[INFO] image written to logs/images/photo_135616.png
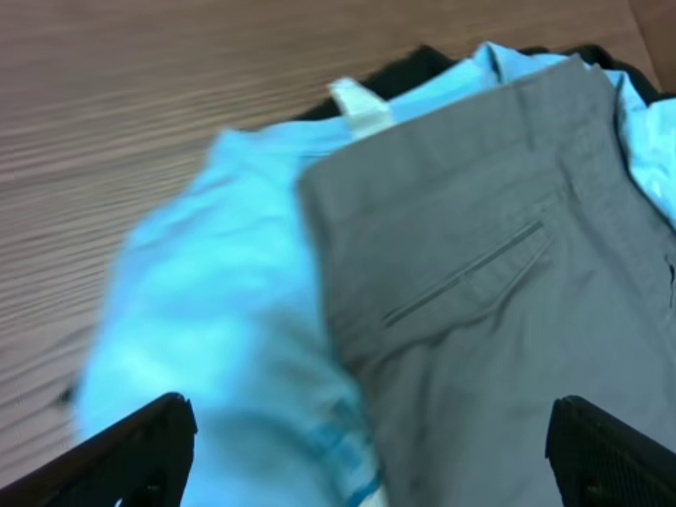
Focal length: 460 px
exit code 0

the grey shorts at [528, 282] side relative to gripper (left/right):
right
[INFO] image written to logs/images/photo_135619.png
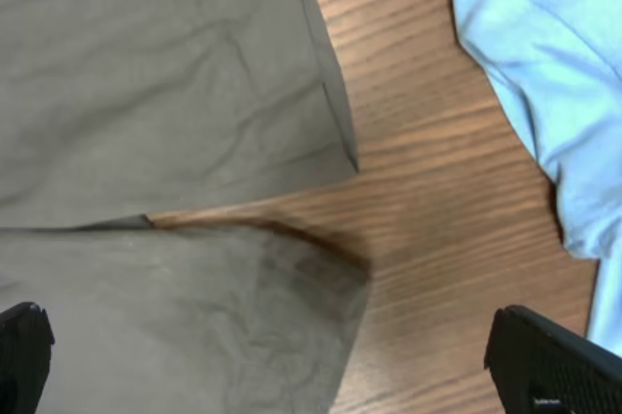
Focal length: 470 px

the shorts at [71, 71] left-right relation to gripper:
left
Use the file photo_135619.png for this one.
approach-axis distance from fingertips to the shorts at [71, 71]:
0.231 m
